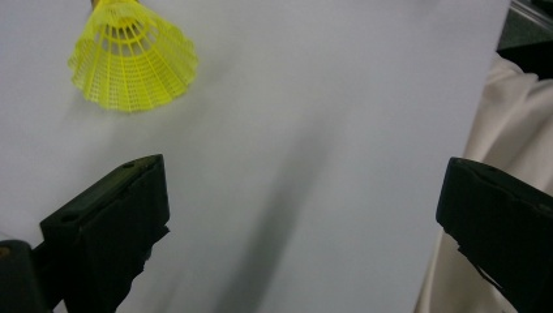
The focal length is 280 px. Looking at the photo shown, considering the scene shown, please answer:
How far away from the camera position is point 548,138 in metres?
0.205

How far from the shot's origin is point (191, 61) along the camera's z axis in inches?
7.24

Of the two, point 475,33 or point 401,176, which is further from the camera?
point 475,33

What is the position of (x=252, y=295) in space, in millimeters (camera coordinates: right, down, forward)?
(-15, 84, 172)

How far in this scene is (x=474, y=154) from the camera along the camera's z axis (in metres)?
0.220

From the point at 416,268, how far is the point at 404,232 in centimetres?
2.4

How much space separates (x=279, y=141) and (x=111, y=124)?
0.107m

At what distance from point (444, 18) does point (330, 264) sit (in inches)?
8.30

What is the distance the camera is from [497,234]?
7.1 centimetres

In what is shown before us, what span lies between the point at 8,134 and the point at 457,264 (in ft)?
0.994

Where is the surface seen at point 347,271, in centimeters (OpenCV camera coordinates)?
(4.6, 7.4, 18.2)

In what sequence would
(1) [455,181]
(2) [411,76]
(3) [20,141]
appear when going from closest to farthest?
(1) [455,181] < (3) [20,141] < (2) [411,76]

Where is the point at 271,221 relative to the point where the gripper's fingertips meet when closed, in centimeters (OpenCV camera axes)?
(-1.3, 3.4, 6.8)

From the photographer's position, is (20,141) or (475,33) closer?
(20,141)

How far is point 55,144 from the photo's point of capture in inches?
6.72

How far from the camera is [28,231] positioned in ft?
0.528

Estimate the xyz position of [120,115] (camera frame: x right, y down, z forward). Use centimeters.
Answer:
(-9.9, -2.6, 17.9)

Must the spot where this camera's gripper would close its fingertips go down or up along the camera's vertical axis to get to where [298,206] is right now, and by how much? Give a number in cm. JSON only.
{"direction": "down", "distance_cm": 2.5}

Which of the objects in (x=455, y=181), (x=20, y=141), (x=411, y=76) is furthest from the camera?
(x=411, y=76)

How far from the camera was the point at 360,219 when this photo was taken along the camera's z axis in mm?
189

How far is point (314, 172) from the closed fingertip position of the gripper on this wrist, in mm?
78

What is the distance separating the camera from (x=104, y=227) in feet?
0.203

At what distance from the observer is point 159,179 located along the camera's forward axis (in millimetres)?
84

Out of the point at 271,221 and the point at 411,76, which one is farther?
the point at 411,76

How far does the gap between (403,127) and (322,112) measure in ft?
0.200

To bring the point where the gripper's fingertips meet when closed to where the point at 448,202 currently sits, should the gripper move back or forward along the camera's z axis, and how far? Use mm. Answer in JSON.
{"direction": "back", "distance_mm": 27}

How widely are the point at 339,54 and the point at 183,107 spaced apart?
118mm
